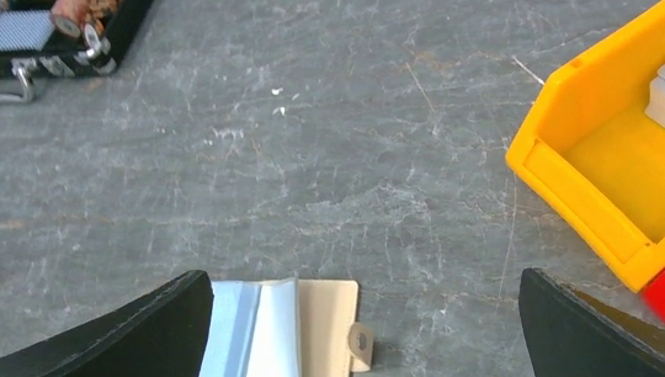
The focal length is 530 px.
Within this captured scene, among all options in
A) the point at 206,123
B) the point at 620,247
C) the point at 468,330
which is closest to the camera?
the point at 620,247

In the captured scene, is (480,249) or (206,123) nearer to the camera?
(480,249)

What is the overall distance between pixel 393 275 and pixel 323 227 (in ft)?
0.230

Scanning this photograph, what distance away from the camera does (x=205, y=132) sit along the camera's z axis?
502 mm

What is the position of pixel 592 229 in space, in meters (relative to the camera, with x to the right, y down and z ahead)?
(0.153, 0.024, 0.301)

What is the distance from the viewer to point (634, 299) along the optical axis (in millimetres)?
305

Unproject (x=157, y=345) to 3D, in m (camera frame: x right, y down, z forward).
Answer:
(-0.037, 0.033, 0.113)

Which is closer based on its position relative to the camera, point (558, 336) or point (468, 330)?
point (558, 336)

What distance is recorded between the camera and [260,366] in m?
0.353

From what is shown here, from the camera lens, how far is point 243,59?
53.4 cm

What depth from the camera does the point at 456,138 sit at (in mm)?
405

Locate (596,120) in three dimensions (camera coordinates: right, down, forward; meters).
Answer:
(0.181, -0.047, 0.354)

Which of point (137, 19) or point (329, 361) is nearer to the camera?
point (329, 361)

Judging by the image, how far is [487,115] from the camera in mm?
406

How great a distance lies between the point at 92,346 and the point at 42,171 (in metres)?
0.529

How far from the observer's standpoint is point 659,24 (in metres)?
0.309

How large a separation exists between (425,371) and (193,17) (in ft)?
1.483

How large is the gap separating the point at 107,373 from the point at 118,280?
0.388 m

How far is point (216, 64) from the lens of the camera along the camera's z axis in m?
0.545

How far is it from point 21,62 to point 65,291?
0.279m

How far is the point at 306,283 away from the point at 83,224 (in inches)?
9.37

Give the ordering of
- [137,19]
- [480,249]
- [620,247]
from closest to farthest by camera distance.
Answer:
1. [620,247]
2. [480,249]
3. [137,19]

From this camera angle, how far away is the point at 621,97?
0.349 m
